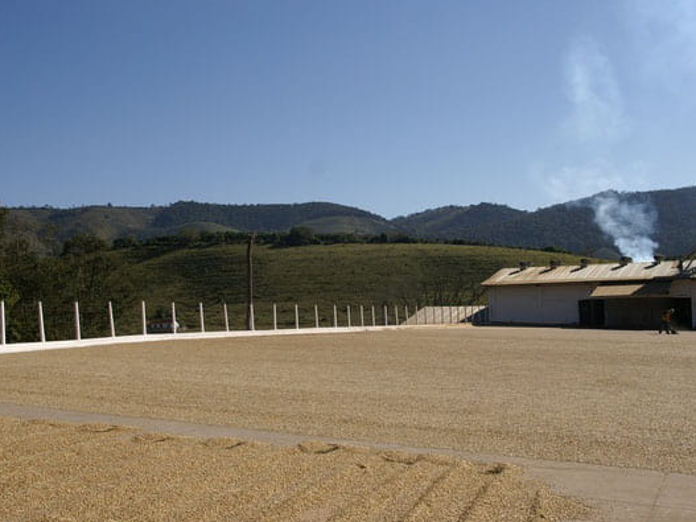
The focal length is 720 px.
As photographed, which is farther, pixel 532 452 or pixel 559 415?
pixel 559 415

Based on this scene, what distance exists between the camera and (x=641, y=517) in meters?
4.16

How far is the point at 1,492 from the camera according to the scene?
5.16m

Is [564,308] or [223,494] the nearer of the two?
[223,494]

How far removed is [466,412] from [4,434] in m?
4.78

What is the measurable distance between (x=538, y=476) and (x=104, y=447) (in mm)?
3720

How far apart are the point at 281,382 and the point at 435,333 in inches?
779

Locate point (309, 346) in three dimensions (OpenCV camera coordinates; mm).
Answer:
(-1117, 2574, 21604)

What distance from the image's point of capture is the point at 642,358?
1572 centimetres

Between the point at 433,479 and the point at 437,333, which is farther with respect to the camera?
the point at 437,333

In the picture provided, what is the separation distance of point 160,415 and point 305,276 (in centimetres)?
6214

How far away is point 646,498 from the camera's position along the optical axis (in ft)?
14.8

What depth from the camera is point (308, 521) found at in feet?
14.1

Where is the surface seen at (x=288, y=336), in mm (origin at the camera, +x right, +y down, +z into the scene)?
(-2323, 3008, 28856)

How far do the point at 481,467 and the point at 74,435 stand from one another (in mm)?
3926

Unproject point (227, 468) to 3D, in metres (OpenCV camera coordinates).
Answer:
(-0.91, 1.59, 5.57)

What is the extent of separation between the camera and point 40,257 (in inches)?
2078

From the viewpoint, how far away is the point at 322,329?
33759mm

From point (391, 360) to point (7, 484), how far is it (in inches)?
455

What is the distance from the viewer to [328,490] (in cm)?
486

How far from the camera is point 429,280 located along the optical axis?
231ft

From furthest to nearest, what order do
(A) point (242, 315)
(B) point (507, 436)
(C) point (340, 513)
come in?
(A) point (242, 315)
(B) point (507, 436)
(C) point (340, 513)

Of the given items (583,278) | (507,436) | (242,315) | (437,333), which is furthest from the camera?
(242,315)
